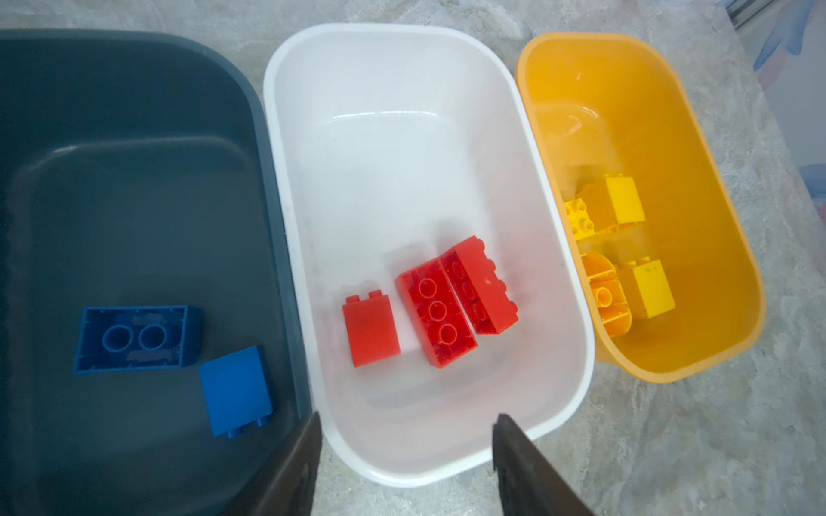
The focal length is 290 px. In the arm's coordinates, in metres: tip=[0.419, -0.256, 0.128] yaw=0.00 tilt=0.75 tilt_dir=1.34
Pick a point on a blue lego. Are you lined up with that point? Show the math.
Blue lego: at (130, 337)
Going straight down, the gripper lands at: (369, 388)
Error right in the picture ≈ -0.133 m
Error up in the picture ≈ 0.031 m
Picture right, in the arm's axes = (cos(yaw), sin(yaw)) = (cos(0.00), sin(0.00)) = (1.000, 0.000)
Picture up, in the arm's axes = (-sin(yaw), cos(yaw)) = (0.000, 1.000)
Move = error right × picture right + error up × picture up = -0.133 × (1.000, 0.000) + 0.031 × (0.000, 1.000) = (-0.133, 0.031) m
New position = tip + move = (0.419, -0.256) + (-0.133, 0.031) = (0.286, -0.225) m
Distance to move = √((-0.133)² + 0.031²) = 0.137 m
Lined up (within 0.02 m)? 0.137 ≥ 0.02, so no
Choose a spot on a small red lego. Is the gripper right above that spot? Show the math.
Small red lego: at (480, 289)
Going straight down, the gripper lands at: (369, 388)
Error right in the picture ≈ 0.071 m
Error up in the picture ≈ 0.061 m
Picture right, in the arm's axes = (cos(yaw), sin(yaw)) = (cos(0.00), sin(0.00)) = (1.000, 0.000)
Picture up, in the arm's axes = (-sin(yaw), cos(yaw)) = (0.000, 1.000)
Move = error right × picture right + error up × picture up = 0.071 × (1.000, 0.000) + 0.061 × (0.000, 1.000) = (0.071, 0.061) m
New position = tip + move = (0.419, -0.256) + (0.071, 0.061) = (0.490, -0.195) m
Distance to move = √(0.071² + 0.061²) = 0.094 m
Lined up (within 0.02 m)? 0.094 ≥ 0.02, so no
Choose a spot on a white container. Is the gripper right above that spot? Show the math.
White container: at (408, 164)
Going straight down, the gripper lands at: (369, 388)
Error right in the picture ≈ 0.027 m
Error up in the picture ≈ 0.161 m
Picture right, in the arm's axes = (cos(yaw), sin(yaw)) = (cos(0.00), sin(0.00)) = (1.000, 0.000)
Picture up, in the arm's axes = (-sin(yaw), cos(yaw)) = (0.000, 1.000)
Move = error right × picture right + error up × picture up = 0.027 × (1.000, 0.000) + 0.161 × (0.000, 1.000) = (0.027, 0.161) m
New position = tip + move = (0.419, -0.256) + (0.027, 0.161) = (0.446, -0.095) m
Distance to move = √(0.027² + 0.161²) = 0.163 m
Lined up (within 0.02 m)? 0.163 ≥ 0.02, so no
